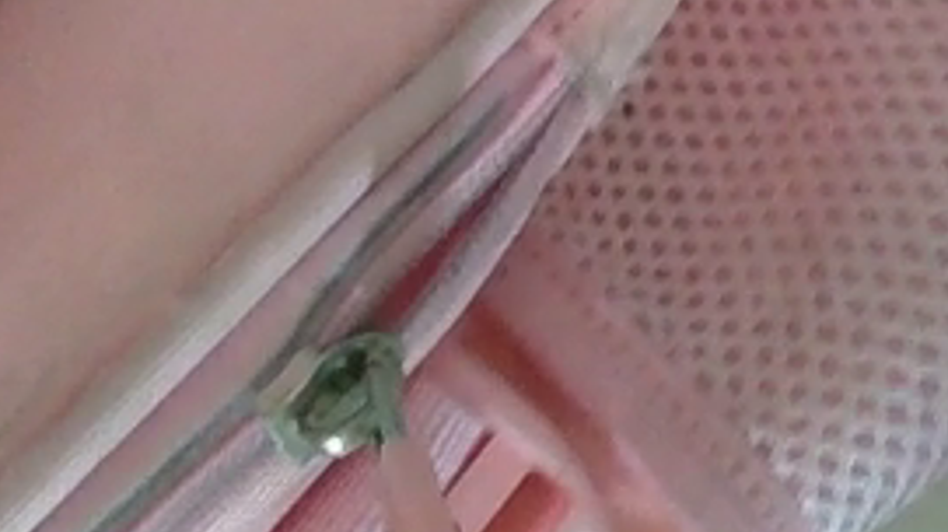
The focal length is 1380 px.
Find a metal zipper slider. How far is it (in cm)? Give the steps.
Pixel: (334, 407)
Endpoints: (268, 419), (402, 381)
Apparent span = sqrt((402 - 268)^2 + (419 - 381)^2) = 139 px
Real span: about 1.2 cm
Depth = focal length * real span / apparent span = 1380 * 1.2 / 139 = 11.9 cm
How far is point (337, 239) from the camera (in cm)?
11.4
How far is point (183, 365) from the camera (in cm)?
11.3
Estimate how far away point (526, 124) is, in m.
0.122
